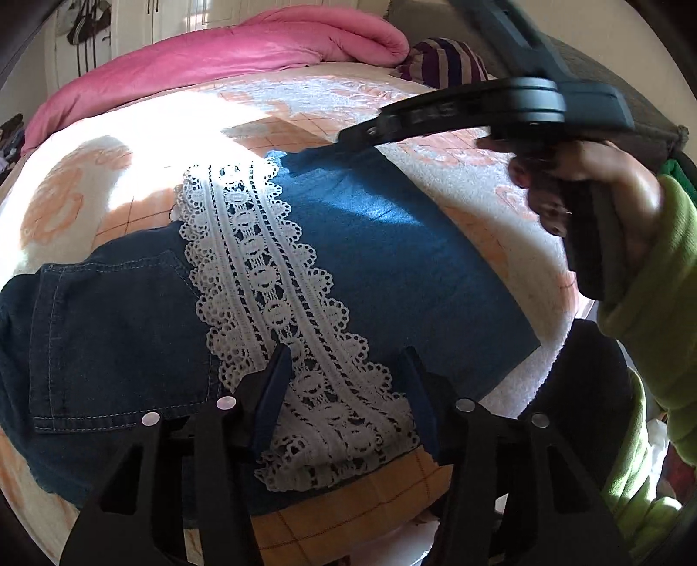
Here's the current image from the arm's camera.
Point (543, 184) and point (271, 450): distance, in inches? 7.1 inches
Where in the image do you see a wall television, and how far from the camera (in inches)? No wall television in view, so I can't say.
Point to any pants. (391, 244)
